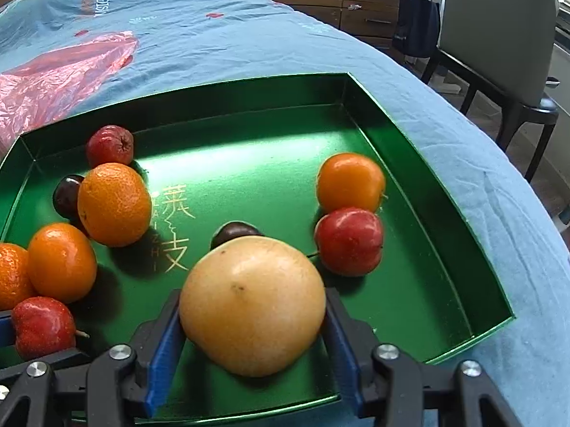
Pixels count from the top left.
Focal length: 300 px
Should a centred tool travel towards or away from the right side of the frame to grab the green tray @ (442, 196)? towards
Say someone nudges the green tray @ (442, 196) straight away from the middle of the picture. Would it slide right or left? right
